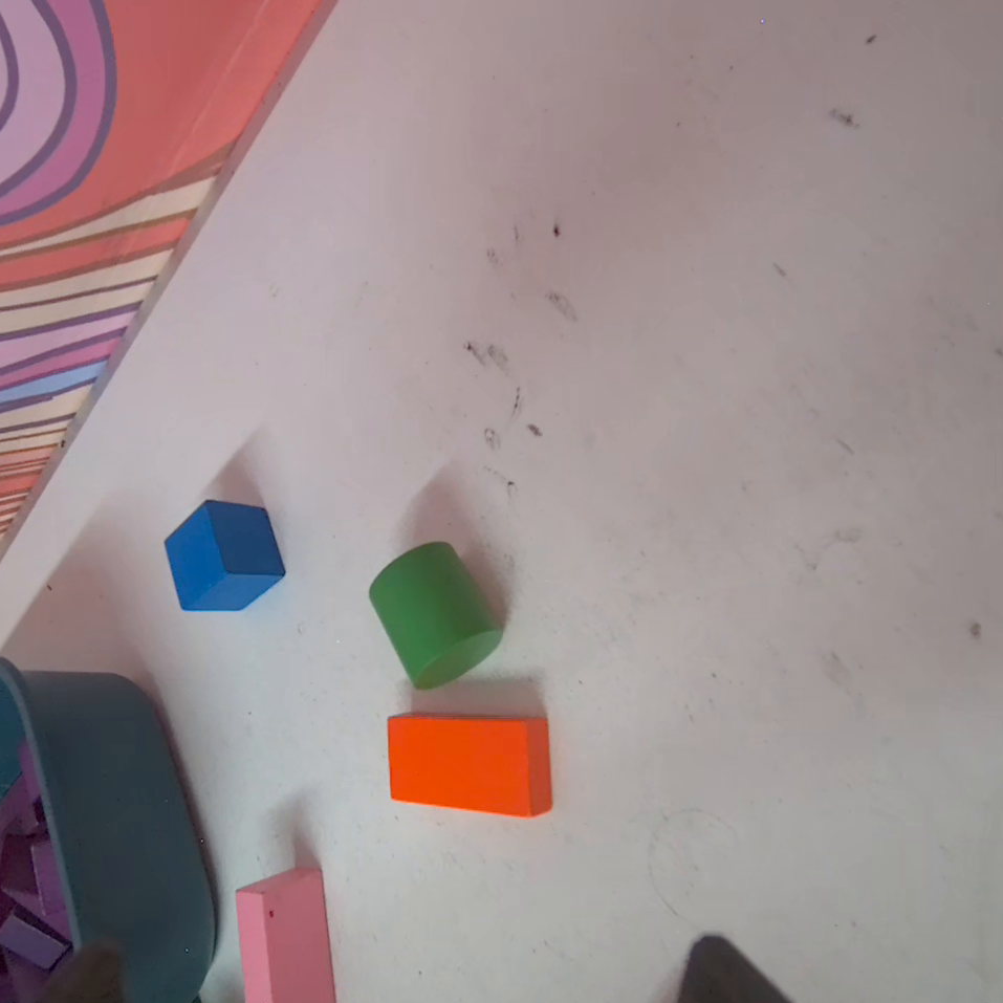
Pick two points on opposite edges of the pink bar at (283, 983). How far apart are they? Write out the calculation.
Physical size ~ 3.2 cm
Edges: (245, 987), (334, 978)
Apparent size = sqrt((334 - 245)**2 + (987 - 978)**2) = 89 px
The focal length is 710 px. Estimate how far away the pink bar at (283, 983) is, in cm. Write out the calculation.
Depth = focal length * physical size / apparent size = 710 * 3.2 / 89 = 25.5 cm
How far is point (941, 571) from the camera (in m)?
0.151
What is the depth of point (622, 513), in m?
0.195
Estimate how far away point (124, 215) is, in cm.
34.4
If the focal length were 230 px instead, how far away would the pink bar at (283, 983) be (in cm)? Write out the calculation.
Depth = focal length * physical size / apparent size = 230 * 3.2 / 89 = 8.3 cm
